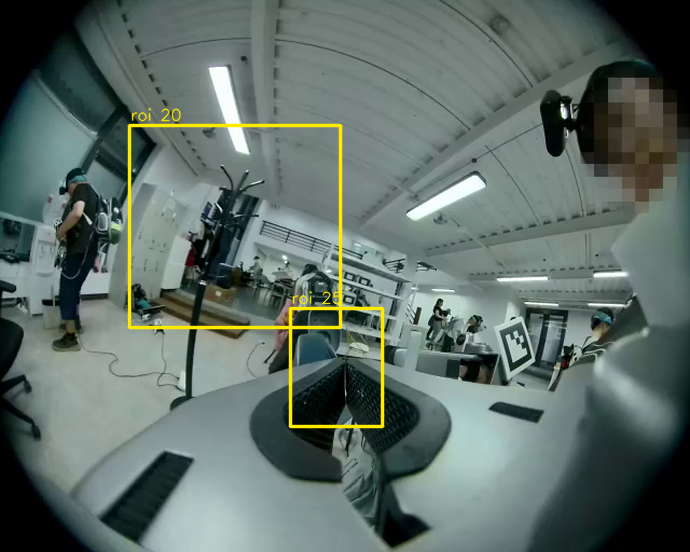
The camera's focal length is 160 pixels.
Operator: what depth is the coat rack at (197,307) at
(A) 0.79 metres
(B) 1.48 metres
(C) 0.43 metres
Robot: A
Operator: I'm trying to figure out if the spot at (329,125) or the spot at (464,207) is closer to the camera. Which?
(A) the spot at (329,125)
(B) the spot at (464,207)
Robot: A
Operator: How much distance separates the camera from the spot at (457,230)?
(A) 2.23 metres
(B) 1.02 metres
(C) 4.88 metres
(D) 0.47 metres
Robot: A
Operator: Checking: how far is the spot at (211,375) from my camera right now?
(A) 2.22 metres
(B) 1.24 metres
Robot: B
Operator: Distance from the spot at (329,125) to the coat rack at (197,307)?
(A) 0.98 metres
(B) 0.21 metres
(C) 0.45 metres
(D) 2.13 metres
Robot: D
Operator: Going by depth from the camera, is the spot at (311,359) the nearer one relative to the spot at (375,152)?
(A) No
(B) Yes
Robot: B
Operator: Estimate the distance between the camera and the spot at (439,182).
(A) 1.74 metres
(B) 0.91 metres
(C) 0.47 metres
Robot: A
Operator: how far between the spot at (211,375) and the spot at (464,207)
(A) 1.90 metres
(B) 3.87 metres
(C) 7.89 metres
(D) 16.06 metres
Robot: B
